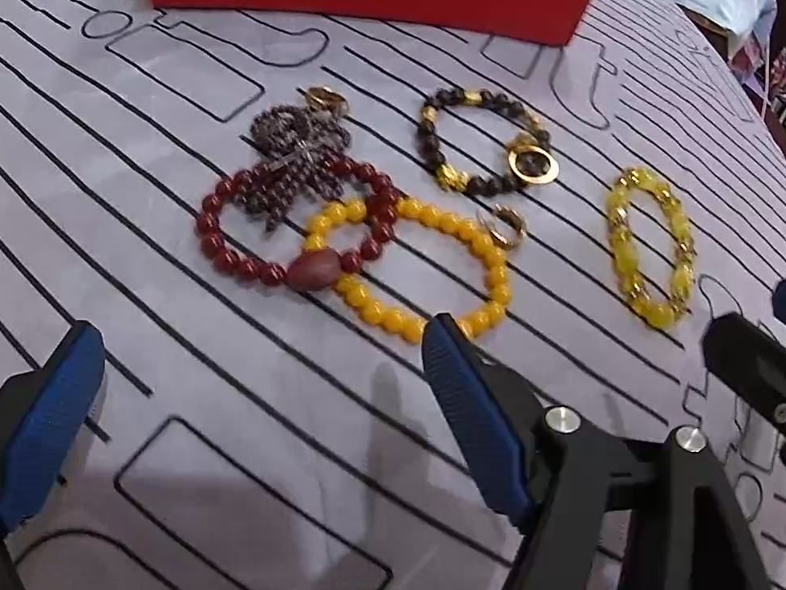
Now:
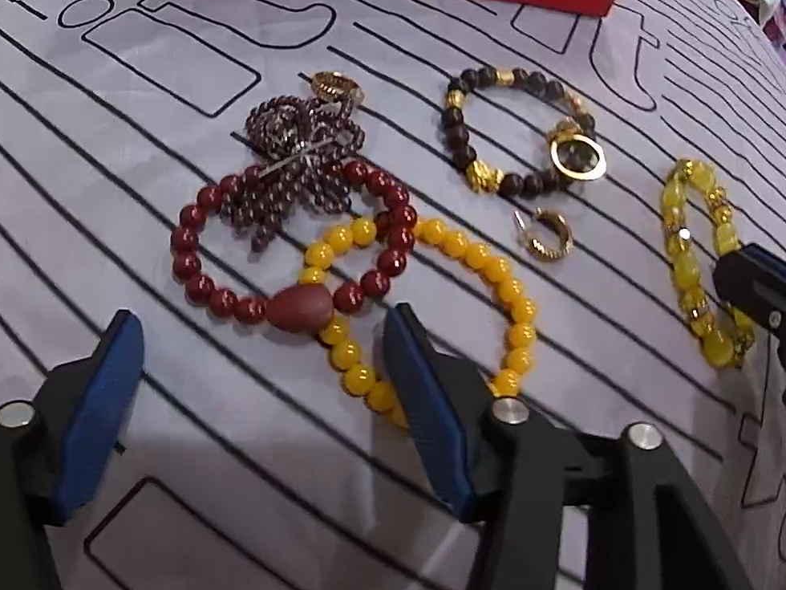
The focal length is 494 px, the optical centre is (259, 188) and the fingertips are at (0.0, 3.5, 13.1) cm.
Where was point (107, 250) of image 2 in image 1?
[137, 230]
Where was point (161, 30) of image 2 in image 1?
[176, 45]
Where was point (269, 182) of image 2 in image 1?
[278, 175]
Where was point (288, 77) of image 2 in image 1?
[287, 90]
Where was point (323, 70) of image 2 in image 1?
[316, 85]
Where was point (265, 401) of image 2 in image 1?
[275, 353]
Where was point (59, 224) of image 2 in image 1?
[91, 206]
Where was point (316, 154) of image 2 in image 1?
[315, 151]
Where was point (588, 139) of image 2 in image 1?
[543, 150]
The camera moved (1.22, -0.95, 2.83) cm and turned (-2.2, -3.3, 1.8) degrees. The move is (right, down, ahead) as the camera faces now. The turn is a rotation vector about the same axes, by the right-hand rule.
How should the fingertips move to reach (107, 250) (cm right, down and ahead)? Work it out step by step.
Same point in image 1: (137, 230)
Lens distortion: small
Corrected for the turn = (137, 230) rotated by (2.2, 3.3, -1.8) degrees = (168, 214)
Shift in x = 168 - 107 = 61 px
Pixels from centre = 168 - 259 = -91 px
Depth = (focal length * move right - pixels from centre * move ahead) / shift = (494 * 1.22 - (-91) * 2.83) / 61 = (602.68 - (-257.53)) / 61 = 860.21 / 61 = 14.1 cm
Right of the camera ~ -4.5 cm
Down from the camera ~ 1.9 cm
Offset = (right, down, depth) - fingertips = (-4.5, 1.9, 14.1) - (0.0, 3.5, 13.1) = (-4.5, -1.6, 1.0) cm
Is that point where the fingertips would close? maybe
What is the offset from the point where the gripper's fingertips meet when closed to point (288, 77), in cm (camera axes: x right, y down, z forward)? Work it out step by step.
Same point in image 1: (287, 90)
Lens distortion: small
Corrected for the turn = (287, 90) rotated by (2.2, 3.3, -1.8) degrees = (313, 68)
Shift in x = 313 - 288 = 25 px
Pixels from centre = 313 - 259 = 54 px
Depth = (focal length * move right - pixels from centre * move ahead) / shift = (494 * 1.22 - 54 * 2.83) / 25 = (602.68 - 152.82) / 25 = 449.86 / 25 = 18.0 cm
Right of the camera = (x - centre x) * depth / focal length = (288 - 259) * 18.0 / 494 = 1.1 cm
Down from the camera = (y - centre y) * depth / focal length = (77 - 188) * 18.0 / 494 = -4.0 cm
Offset = (right, down, depth) - fingertips = (1.1, -4.0, 18.0) - (0.0, 3.5, 13.1) = (1.1, -7.5, 4.9) cm
Is that point where the fingertips would close? no
